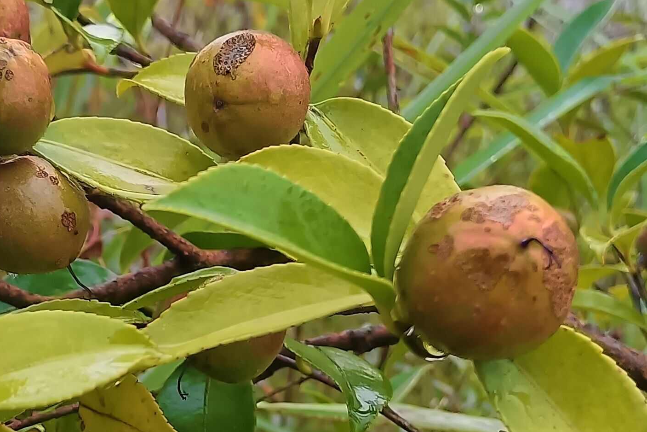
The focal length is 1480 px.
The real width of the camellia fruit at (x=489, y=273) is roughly 0.033 m.
